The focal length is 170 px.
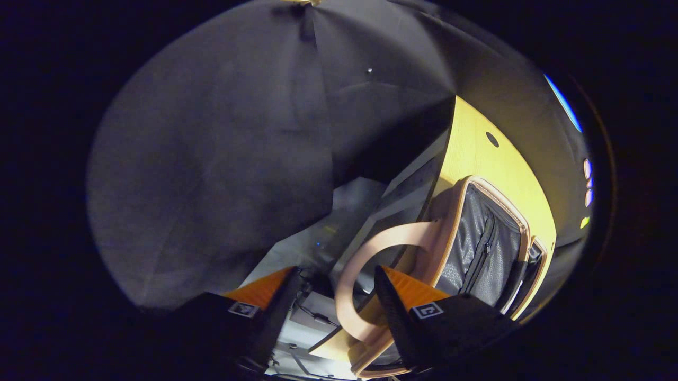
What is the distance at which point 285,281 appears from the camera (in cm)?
10.8

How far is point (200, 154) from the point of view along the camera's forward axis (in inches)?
8.73

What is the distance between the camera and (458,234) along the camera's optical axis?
0.15 metres

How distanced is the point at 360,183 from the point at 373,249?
0.90 metres

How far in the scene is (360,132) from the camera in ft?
1.71

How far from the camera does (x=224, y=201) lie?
0.34 meters

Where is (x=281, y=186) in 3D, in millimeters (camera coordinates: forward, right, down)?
(428, -159, -23)

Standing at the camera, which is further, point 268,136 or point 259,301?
point 268,136

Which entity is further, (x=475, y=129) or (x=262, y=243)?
(x=262, y=243)

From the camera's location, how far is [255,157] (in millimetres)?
310

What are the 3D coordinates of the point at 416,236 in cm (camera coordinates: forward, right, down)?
(14.9, 7.0, 4.5)

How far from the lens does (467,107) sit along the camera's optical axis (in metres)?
0.34

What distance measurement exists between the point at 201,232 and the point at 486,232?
585 mm

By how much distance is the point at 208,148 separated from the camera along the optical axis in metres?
0.23

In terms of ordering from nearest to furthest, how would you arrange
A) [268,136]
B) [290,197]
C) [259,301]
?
[259,301] → [268,136] → [290,197]

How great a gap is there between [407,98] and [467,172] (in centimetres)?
35.1

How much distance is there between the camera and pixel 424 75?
1.060 feet

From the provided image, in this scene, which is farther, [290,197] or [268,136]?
[290,197]

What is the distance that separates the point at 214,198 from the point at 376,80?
525 millimetres

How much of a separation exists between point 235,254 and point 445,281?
2.093ft

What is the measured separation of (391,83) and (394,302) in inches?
20.81

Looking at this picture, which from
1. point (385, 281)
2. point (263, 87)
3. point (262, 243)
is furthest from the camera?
point (262, 243)

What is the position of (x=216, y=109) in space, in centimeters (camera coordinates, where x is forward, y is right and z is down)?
(18.3, -20.0, -15.3)
